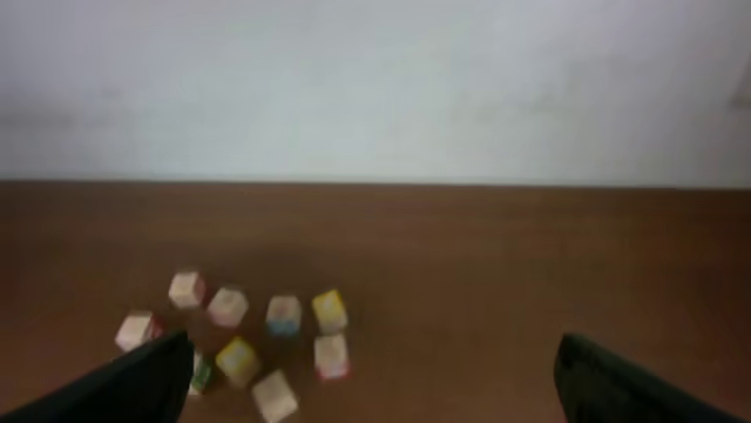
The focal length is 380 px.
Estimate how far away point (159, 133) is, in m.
0.637
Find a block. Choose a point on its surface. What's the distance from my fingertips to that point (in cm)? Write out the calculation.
Where the fingertips would meet: at (371, 350), depth ≈ 9.5 cm
Block: at (228, 306), depth ≈ 43.9 cm
Forward = object depth − fingertip depth = 43.9 − 9.5 = 34.4 cm
Right of the fingertips ≈ -16.6 cm
Down from the fingertips ≈ 7.6 cm
Distance = √(forward² + right² + down²) = √(34.4² + (-16.6)² + 7.6²) = 38.9 cm
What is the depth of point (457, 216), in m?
0.554
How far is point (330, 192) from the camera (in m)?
0.626
